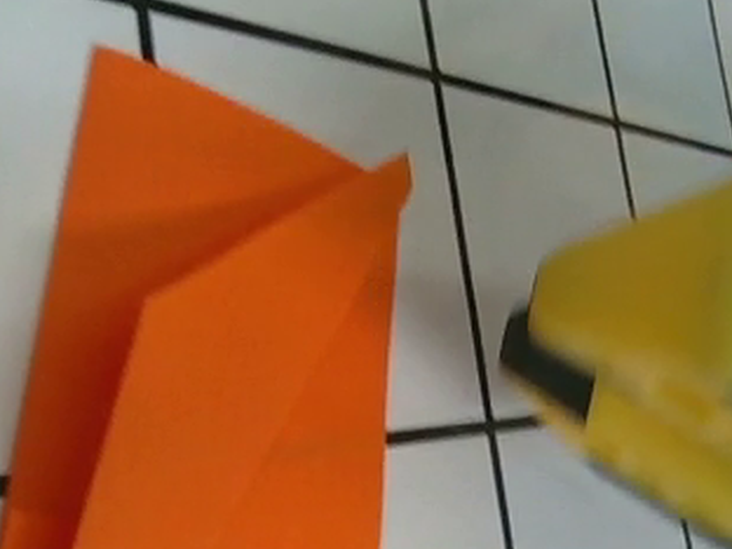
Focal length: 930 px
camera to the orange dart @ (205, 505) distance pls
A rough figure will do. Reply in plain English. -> The orange dart @ (205, 505) appears at a camera distance of 18 cm.
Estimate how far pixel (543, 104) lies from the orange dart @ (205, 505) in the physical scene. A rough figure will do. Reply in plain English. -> Measured point to point, the orange dart @ (205, 505) and pixel (543, 104) are 19 cm apart.
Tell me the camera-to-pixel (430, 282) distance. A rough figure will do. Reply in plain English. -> Pixel (430, 282) is at a depth of 25 cm.
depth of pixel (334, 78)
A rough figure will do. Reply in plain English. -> The estimated depth of pixel (334, 78) from the camera is 24 cm.
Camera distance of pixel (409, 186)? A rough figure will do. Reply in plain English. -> Looking through the camera, pixel (409, 186) is about 26 cm away.
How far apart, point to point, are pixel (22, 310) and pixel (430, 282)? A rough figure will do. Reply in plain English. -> The Euclidean distance from pixel (22, 310) to pixel (430, 282) measures 12 cm.
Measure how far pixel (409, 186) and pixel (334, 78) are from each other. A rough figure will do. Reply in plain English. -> The distance of pixel (409, 186) from pixel (334, 78) is about 3 cm.
